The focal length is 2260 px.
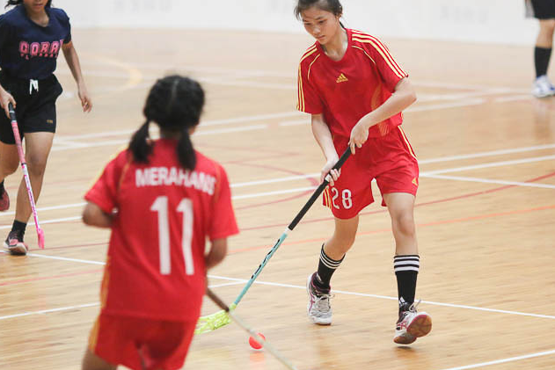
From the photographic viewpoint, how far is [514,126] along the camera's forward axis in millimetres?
22078

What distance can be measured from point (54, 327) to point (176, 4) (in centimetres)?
3140

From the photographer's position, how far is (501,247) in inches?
543

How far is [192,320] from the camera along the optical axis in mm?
7238

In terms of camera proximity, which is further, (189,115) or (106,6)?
(106,6)

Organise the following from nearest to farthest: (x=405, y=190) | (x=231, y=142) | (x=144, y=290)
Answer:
(x=144, y=290)
(x=405, y=190)
(x=231, y=142)

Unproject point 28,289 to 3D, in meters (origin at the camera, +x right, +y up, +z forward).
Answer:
(-1.38, -0.58, 12.52)

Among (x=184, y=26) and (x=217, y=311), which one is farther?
(x=184, y=26)

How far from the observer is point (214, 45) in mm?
36623

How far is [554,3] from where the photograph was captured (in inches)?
969

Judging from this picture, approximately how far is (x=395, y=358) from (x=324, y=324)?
1062 millimetres

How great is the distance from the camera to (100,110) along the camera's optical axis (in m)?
25.5

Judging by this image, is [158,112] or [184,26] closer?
[158,112]

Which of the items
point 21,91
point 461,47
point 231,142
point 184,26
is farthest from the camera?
point 184,26

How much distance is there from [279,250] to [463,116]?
9826 mm

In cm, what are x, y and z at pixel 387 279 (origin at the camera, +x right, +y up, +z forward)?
(61, -53, 1263)

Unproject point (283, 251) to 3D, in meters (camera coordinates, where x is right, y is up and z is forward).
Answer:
(0.04, -0.41, 13.95)

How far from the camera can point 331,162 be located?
10328 mm

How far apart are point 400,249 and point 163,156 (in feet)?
11.1

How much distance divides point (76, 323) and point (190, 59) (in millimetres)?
21709

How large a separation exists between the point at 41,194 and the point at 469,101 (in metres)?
8.93

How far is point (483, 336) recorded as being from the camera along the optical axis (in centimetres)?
1056

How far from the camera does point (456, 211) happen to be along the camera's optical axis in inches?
620
